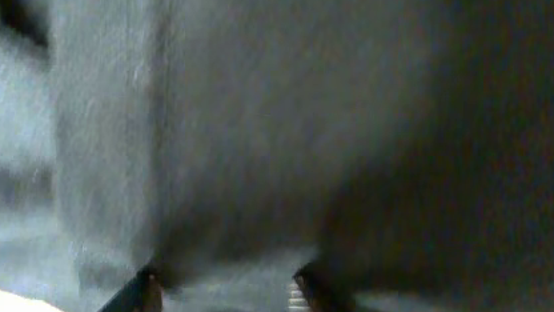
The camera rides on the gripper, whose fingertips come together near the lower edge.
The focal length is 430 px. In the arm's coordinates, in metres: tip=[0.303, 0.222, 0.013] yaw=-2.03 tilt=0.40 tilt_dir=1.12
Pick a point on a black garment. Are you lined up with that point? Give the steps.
Black garment: at (271, 86)
Spot straight below the gripper: (237, 272)
Error right in the picture ~ 0.005 m
Error up in the picture ~ 0.045 m
Picture right, in the arm's axes = (cos(yaw), sin(yaw)) = (cos(-2.03), sin(-2.03)) = (-0.443, -0.896)
Picture up, in the arm's axes = (-sin(yaw), cos(yaw)) = (0.896, -0.443)
Move = error right * picture right + error up * picture up = 0.005 * (-0.443, -0.896) + 0.045 * (0.896, -0.443) = (0.038, -0.024) m
New position = tip + move = (0.303, 0.222) + (0.038, -0.024) = (0.341, 0.198) m
Distance to move = sqrt(0.038**2 + (-0.024)**2) = 0.045 m
Lined up (within 0.02 m)? 0.045 >= 0.02, so no
